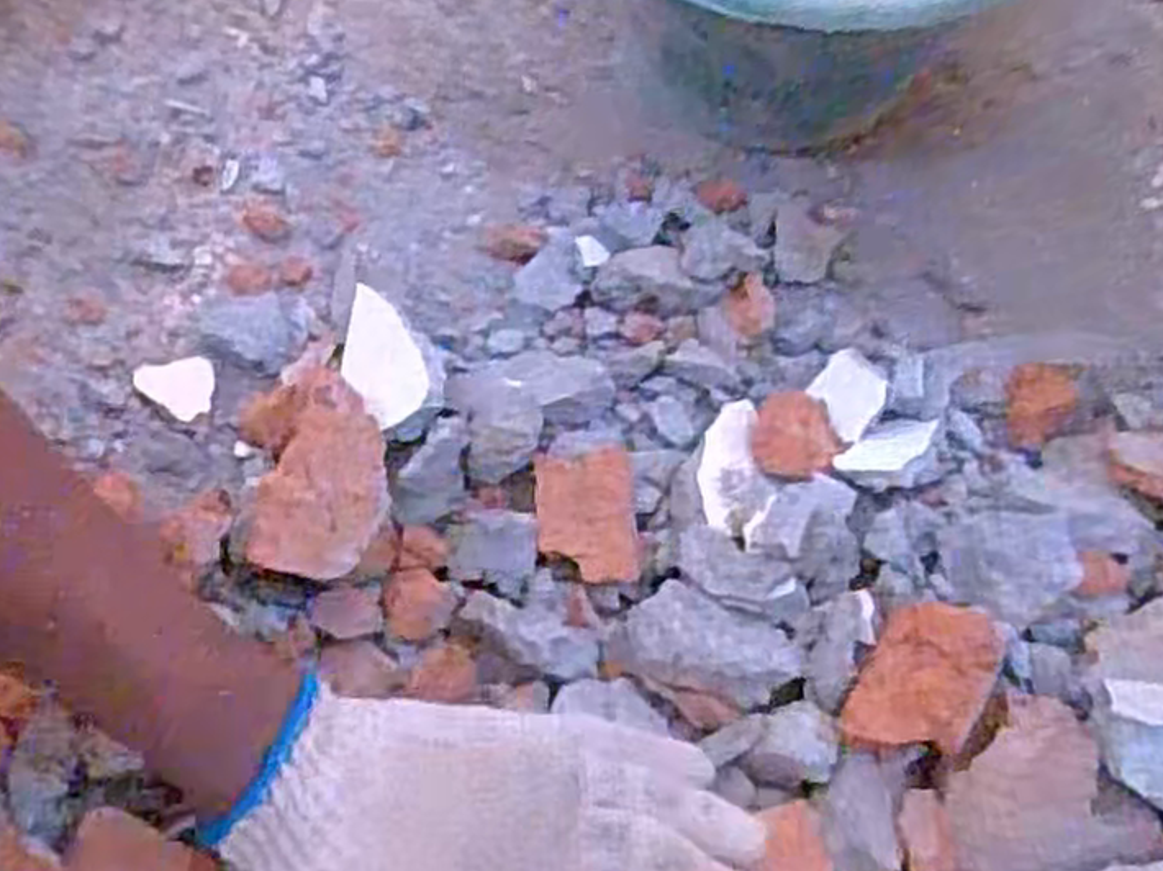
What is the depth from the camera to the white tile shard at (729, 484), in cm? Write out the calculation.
Edge pixels: (721, 408), (750, 550)
Real size across the view ≈ 6.3 cm
Apparent size = √((750 − 721)² + (550 − 408)²) = 145 px
Focal length ≈ 1200 px
Distance from the camera = focal length × real size ÷ apparent size = 1200 × 6.3 ÷ 145 = 52.1 cm
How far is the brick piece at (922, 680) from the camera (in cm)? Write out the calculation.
Edge pixels: (963, 606), (891, 750)
Real size across the view ≈ 6.1 cm
Apparent size = √((963 − 891)² + (750 − 606)²) = 161 px
Distance from the camera = focal length × real size ÷ apparent size = 1200 × 6.1 ÷ 161 = 45.5 cm
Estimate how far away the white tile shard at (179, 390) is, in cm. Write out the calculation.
Edge pixels: (132, 386), (215, 386)
Real size across the view ≈ 3.9 cm
Apparent size = 215 − 132 = 83 px
Distance from the camera = focal length × real size ÷ apparent size = 1200 × 3.9 ÷ 83 = 56.4 cm
